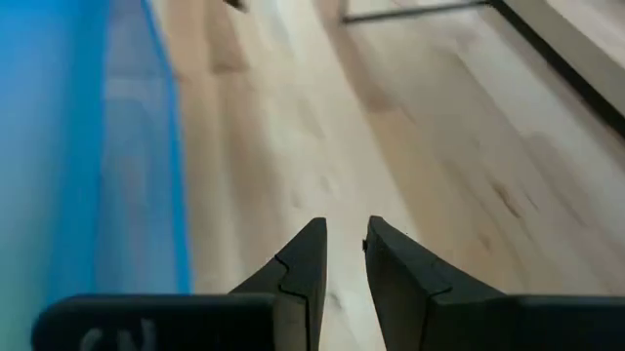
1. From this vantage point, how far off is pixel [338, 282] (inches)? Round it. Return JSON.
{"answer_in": 8}
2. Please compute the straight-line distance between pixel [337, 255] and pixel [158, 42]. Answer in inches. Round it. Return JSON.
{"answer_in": 12}
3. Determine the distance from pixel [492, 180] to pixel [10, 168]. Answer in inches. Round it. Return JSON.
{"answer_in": 15}
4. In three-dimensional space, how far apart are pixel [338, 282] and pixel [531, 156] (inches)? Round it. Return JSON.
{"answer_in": 8}
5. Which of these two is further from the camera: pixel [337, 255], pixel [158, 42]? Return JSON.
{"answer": "pixel [158, 42]"}
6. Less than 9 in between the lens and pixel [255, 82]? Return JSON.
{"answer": false}
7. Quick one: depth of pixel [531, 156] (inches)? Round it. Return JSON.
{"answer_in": 11}
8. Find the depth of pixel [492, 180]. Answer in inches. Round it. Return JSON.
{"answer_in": 10}
